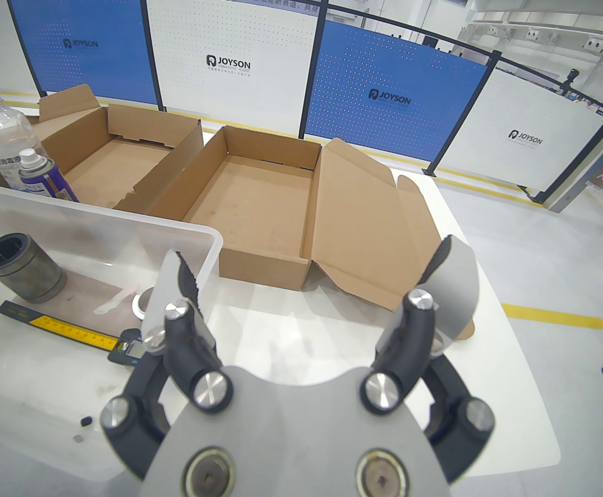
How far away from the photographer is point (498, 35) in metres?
2.181

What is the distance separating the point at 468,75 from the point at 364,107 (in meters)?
0.878

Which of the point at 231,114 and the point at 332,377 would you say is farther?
the point at 231,114

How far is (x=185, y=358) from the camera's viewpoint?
0.063 meters

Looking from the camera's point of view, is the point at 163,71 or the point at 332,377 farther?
the point at 163,71

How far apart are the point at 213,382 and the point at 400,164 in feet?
8.765

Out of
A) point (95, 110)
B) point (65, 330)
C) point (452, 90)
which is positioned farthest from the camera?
point (452, 90)

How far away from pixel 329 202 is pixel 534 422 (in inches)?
15.16

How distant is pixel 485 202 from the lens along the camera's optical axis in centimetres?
215.3

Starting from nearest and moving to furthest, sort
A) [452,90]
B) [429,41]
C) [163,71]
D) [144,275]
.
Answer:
[144,275], [429,41], [452,90], [163,71]

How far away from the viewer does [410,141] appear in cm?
225.8

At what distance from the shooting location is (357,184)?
43.4 centimetres

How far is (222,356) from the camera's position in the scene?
0.797 feet

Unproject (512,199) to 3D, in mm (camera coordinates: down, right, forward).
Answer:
(-418, 2258, 2298)

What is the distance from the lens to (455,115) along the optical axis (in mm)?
2015

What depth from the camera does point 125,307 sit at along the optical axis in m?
0.255

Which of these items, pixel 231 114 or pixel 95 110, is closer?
pixel 95 110

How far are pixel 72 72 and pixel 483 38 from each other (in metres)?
4.405

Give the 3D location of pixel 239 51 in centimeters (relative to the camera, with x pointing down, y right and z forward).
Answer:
(-163.7, -53.5, 188.2)

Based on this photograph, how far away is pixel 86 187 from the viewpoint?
0.371 metres

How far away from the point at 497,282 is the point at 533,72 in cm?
187.9

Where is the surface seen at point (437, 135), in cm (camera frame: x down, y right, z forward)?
(-102.5, 134.9, 217.5)

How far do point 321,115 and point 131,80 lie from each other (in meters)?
1.939
